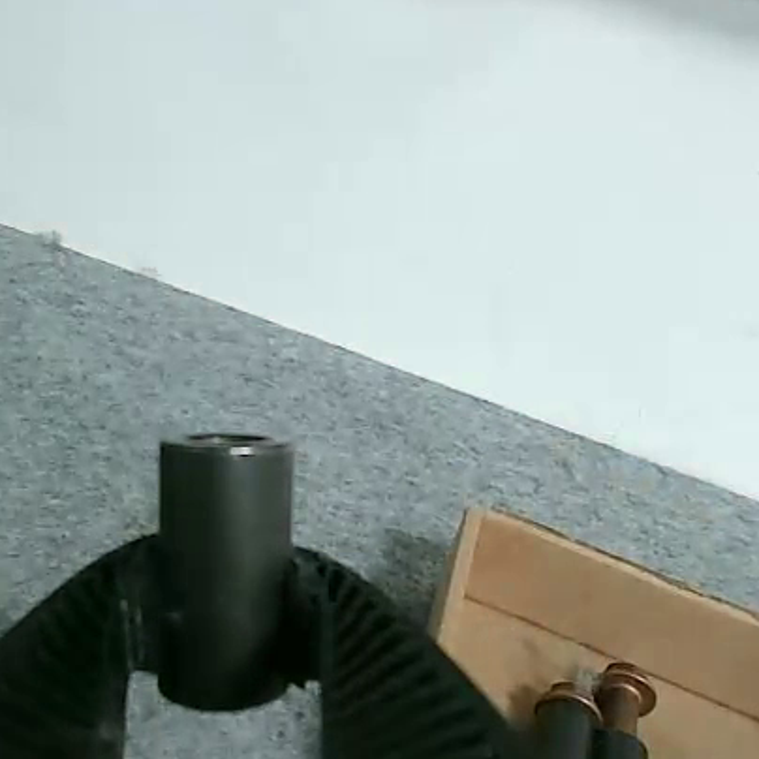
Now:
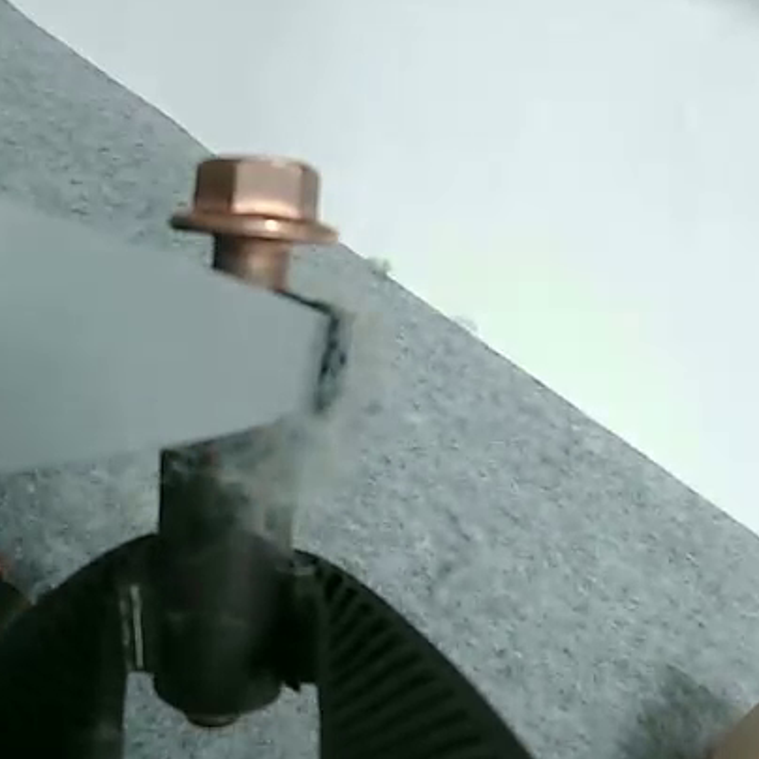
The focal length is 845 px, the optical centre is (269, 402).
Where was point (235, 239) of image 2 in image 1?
moved
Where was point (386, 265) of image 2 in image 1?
[56, 236]
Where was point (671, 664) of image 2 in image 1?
[388, 527]
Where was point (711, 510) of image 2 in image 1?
[409, 379]
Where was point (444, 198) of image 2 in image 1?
[86, 154]
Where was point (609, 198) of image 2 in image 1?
[234, 116]
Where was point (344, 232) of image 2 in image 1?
[3, 212]
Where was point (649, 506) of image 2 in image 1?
[352, 393]
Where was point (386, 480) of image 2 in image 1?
[85, 446]
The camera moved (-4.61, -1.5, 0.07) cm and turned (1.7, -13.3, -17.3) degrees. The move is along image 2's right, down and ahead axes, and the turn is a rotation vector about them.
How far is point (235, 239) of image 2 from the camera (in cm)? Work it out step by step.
Same point in image 1: it moved, so can't triangulate
Estimated depth ≈ 10.6 cm
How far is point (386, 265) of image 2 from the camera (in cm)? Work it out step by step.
Same point in image 1: (56, 236)
Lens distortion: small
Without the rotation = (56, 236) rotated by (-1.7, 13.3, 17.3) degrees = (307, 240)
Parallax in x = 307 − 386 = -79 px
Pixels from centre = 307 − 269 = 38 px
Depth = (focal length × move right − pixels from centre × move ahead) / parallax = (845 × (-4.61) − 38 × 0.07) / (-79) = (-3895.45 − 2.66) / (-79) = -3898.11 / (-79) = 49.3 cm
